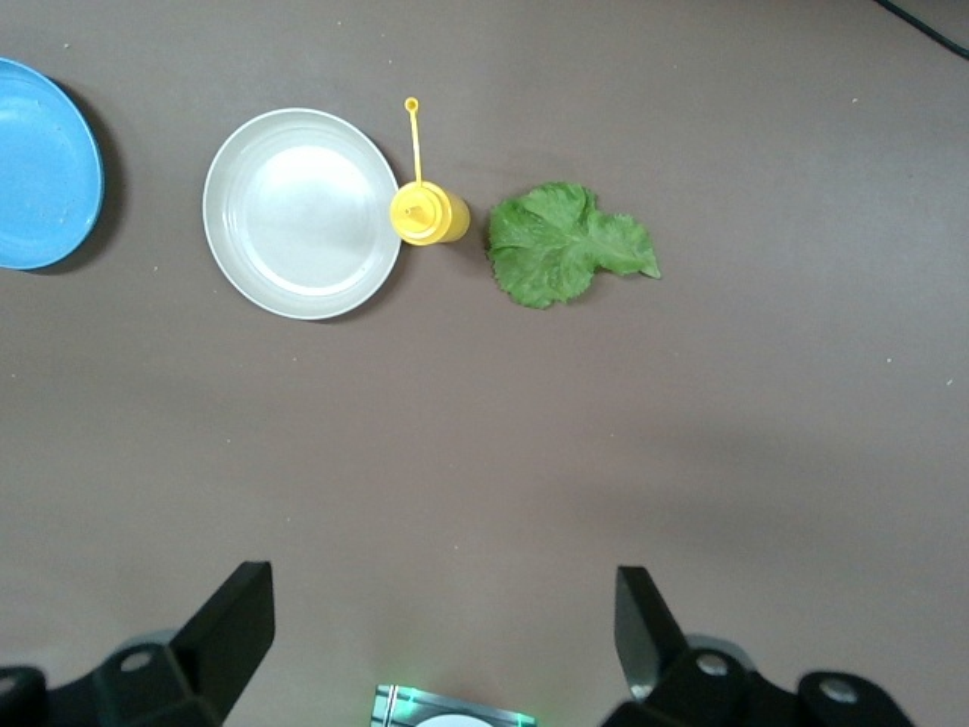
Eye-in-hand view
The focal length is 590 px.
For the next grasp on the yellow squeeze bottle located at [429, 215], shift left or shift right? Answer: left
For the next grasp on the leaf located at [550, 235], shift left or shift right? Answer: right
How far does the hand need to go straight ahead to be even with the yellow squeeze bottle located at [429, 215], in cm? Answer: 28.7
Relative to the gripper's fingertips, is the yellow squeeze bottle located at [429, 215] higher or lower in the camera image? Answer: higher
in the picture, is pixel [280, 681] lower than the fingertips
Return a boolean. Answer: true
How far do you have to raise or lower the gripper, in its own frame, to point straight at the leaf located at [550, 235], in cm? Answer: 13.8 up
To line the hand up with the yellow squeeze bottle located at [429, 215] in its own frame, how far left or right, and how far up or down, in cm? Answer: 3.0 to the left; 13.8 up
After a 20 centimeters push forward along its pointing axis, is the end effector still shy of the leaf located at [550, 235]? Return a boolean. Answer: true
